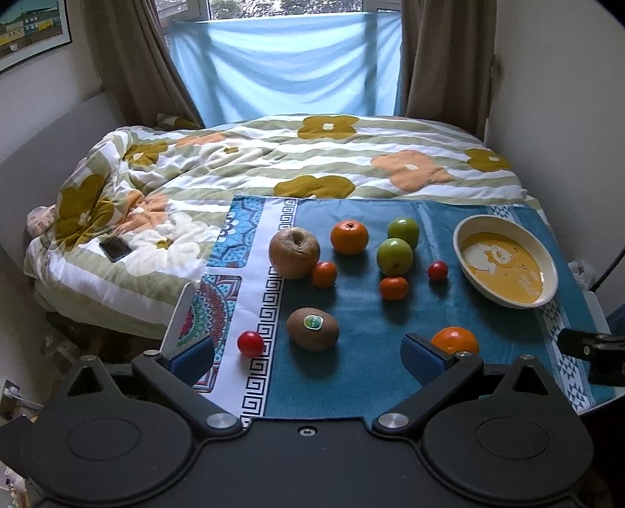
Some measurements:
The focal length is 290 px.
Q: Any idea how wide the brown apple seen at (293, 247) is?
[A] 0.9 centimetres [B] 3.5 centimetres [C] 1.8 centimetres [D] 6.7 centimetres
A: [D] 6.7 centimetres
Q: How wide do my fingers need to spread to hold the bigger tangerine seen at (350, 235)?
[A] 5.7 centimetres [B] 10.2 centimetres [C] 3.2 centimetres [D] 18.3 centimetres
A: [A] 5.7 centimetres
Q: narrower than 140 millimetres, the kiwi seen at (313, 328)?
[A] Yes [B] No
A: [A] Yes
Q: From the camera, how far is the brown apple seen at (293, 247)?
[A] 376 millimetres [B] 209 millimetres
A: [A] 376 millimetres
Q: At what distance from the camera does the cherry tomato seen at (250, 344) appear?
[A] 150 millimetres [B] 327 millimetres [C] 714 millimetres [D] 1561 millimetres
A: [B] 327 millimetres
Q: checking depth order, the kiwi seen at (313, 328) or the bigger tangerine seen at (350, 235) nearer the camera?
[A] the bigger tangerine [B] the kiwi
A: [B] the kiwi
